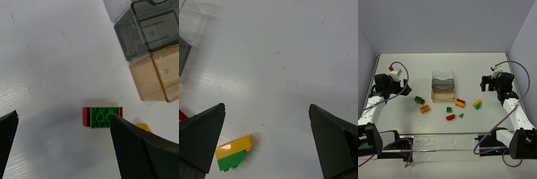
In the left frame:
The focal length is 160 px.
**Question:** Horizontal alignment with the green lego located at x=102, y=117 requires moving which way, left or right?
**Answer:** right

**Question:** What is the separation between the fingertips and the containers located at x=125, y=34 (centimeters)?
**Answer:** 20.7

**Question:** How far does the hand need to go straight ahead to be even with the green lego located at x=102, y=117 (centimeters)?
**Answer:** 5.0

